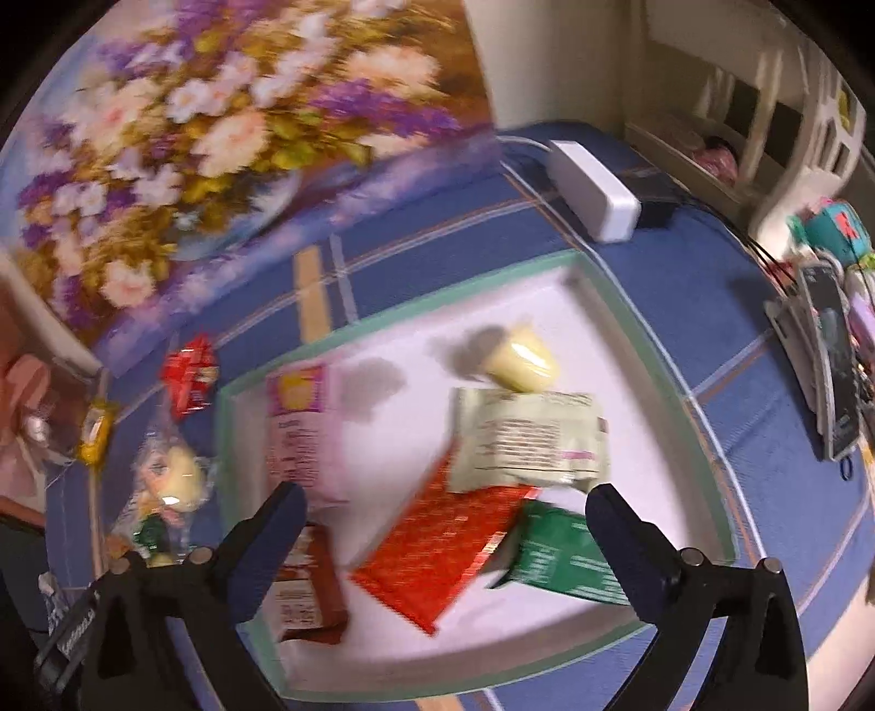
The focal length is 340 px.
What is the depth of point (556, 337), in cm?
21.8
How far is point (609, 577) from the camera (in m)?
0.132
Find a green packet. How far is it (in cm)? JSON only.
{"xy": [564, 558], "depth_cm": 14.1}
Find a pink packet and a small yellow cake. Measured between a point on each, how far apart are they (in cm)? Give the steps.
Pink packet: pixel (301, 427), depth: about 18.7 cm
Small yellow cake: pixel (523, 356), depth: about 18.1 cm
Offset in the image plane: about 13.5 cm
Depth offset = 18.7 - 18.1 = 0.6 cm
Distance = sqrt(offset in the image plane^2 + depth offset^2) = sqrt(13.5^2 + 0.6^2) = 13.5 cm
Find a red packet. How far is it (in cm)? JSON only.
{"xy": [443, 547], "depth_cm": 16.8}
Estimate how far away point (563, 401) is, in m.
0.180
